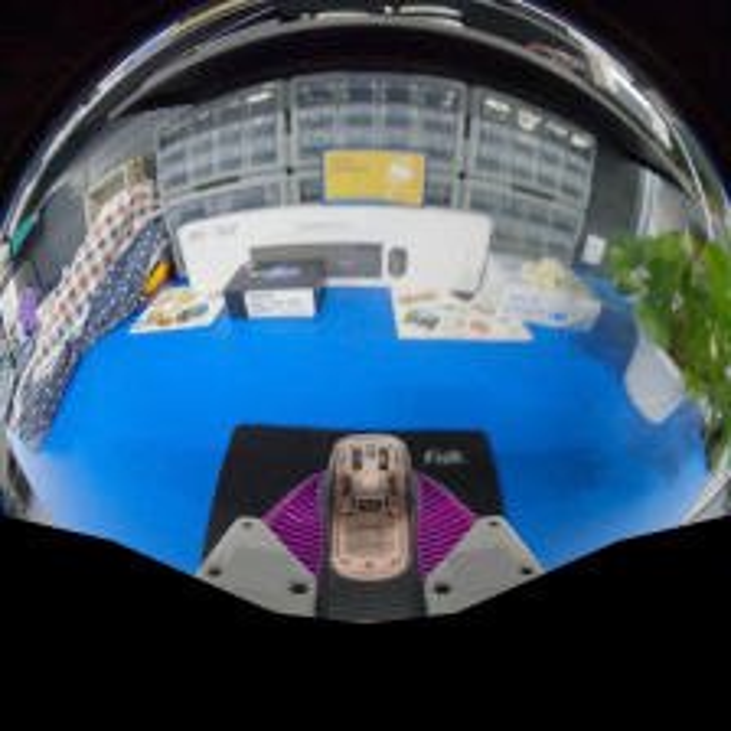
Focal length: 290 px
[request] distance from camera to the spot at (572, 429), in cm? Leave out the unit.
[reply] 27.3
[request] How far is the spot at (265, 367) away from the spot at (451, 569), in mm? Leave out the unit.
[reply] 319
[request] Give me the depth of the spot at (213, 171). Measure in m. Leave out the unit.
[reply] 0.372
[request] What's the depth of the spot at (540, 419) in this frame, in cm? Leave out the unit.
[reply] 28.6
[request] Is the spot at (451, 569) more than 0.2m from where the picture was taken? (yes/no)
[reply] no
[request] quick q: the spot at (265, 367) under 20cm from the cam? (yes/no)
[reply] no
